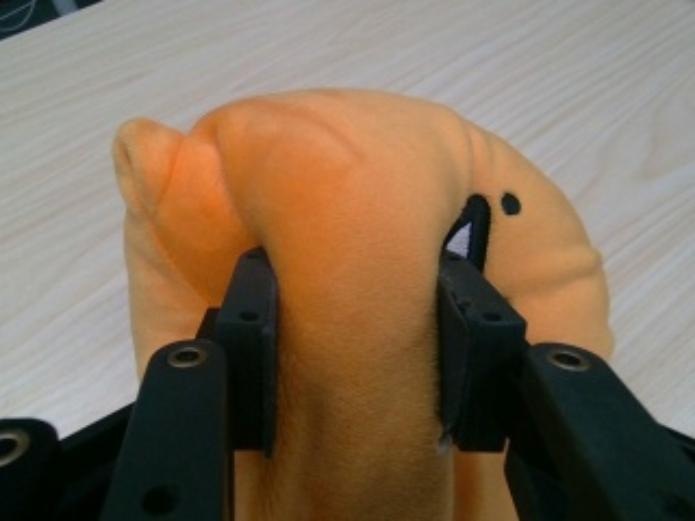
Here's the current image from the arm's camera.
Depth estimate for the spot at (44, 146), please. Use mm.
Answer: 260 mm
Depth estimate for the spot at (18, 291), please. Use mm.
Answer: 205 mm
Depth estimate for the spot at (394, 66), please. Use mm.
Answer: 291 mm
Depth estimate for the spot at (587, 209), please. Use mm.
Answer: 226 mm
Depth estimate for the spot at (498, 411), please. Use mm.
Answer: 79 mm
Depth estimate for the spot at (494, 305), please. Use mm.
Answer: 82 mm
